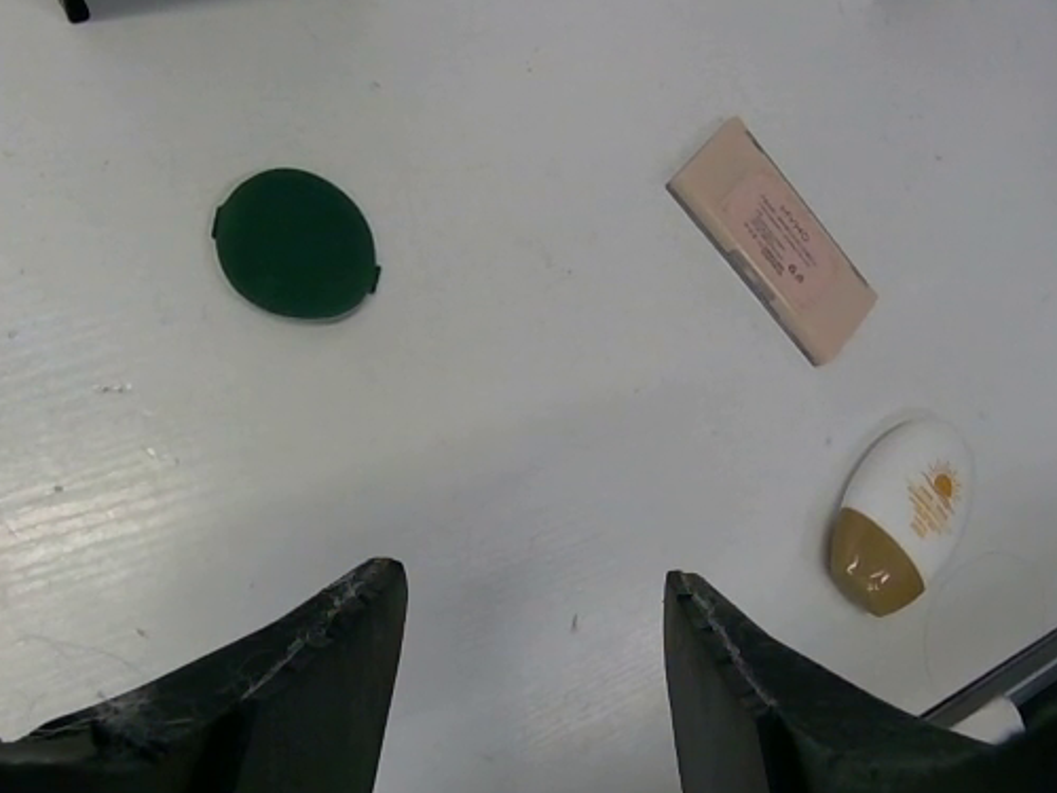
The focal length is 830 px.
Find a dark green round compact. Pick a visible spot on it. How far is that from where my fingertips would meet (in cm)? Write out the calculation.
Where the fingertips would meet: pixel (528, 587), depth ≈ 14.9 cm
Dark green round compact: pixel (292, 237), depth ≈ 27.9 cm
Ahead = object depth - fingertip depth = 27.9 - 14.9 = 13.0 cm
Right of the fingertips ≈ -8.5 cm
Down from the fingertips ≈ -10.3 cm
Distance = sqrt(ahead^2 + right^2 + down^2) = sqrt(13.0^2 + (-8.5)^2 + (-10.3)^2) = 18.6 cm
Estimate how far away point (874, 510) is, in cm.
35.5
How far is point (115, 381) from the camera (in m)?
0.259
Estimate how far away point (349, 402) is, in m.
0.288
